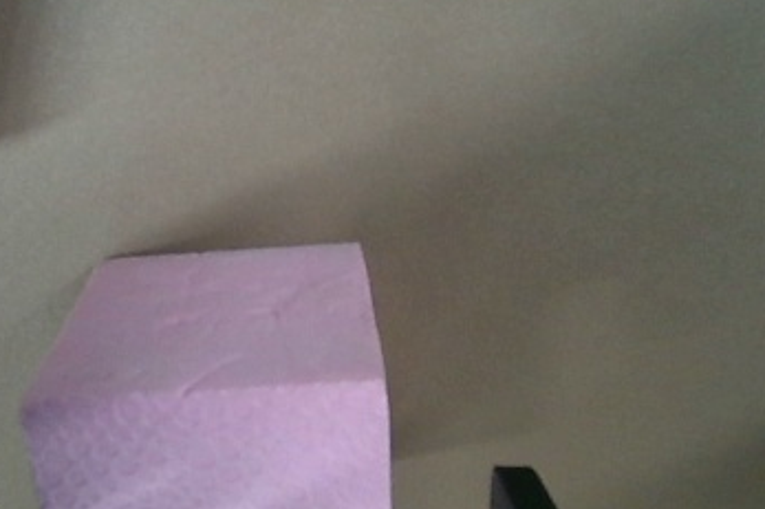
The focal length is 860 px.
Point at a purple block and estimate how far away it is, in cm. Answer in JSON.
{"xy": [206, 410], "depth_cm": 13.5}
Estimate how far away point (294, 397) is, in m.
0.14
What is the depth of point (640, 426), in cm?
20.7
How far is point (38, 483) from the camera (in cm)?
13.9
